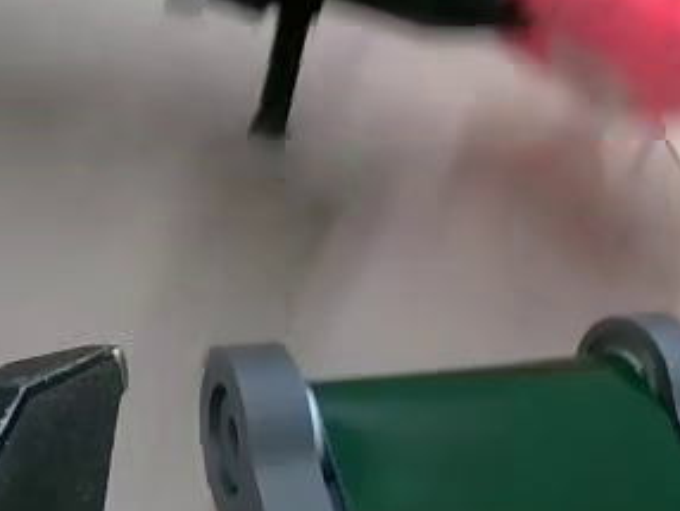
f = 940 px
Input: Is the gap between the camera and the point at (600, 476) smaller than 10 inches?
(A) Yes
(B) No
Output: (A)
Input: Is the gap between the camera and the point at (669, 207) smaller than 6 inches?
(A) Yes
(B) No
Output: (B)
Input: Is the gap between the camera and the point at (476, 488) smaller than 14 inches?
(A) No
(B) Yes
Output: (B)
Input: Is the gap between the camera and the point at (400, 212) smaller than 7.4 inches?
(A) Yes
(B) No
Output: (B)
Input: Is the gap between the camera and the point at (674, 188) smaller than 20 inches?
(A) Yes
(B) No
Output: (A)
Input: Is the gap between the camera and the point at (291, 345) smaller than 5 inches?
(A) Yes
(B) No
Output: (B)
